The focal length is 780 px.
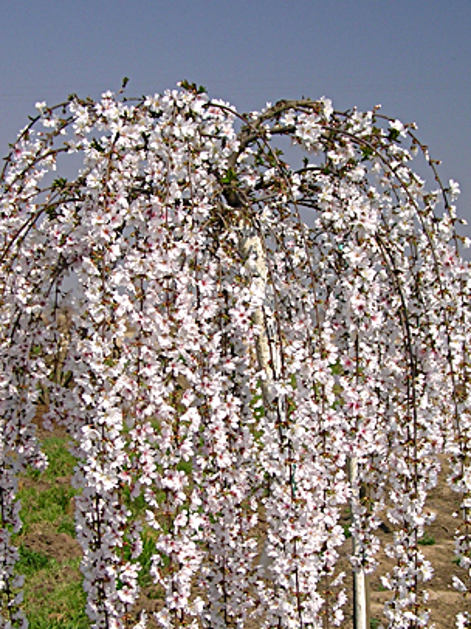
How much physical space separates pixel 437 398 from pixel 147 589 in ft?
14.8

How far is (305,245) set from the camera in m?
2.91

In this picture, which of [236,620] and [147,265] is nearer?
[147,265]

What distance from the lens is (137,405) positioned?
92.8 inches

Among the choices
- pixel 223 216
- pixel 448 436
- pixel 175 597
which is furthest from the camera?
pixel 448 436

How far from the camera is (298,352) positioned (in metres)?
2.62

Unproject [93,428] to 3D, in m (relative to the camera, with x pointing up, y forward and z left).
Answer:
(-0.34, 2.31, 0.42)

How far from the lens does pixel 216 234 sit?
9.26ft

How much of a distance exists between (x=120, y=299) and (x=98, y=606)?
973 millimetres

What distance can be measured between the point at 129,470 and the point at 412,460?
1.32 meters

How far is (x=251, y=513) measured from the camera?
3119 millimetres

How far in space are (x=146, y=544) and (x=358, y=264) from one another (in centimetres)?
569

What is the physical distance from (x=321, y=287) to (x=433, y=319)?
497 millimetres

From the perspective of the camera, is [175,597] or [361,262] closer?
[175,597]

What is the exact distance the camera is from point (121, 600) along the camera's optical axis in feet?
7.61

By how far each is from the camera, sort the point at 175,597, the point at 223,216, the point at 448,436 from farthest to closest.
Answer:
the point at 448,436 > the point at 223,216 > the point at 175,597

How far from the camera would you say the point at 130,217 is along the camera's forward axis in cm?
254

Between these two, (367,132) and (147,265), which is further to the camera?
(367,132)

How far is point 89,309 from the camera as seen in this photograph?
2.33 metres

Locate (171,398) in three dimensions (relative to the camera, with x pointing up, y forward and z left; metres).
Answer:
(-0.26, 2.41, 0.20)

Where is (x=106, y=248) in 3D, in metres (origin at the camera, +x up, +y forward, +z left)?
(0.20, 2.39, 0.39)

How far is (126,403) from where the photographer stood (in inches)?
94.3

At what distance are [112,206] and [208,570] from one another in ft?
4.68
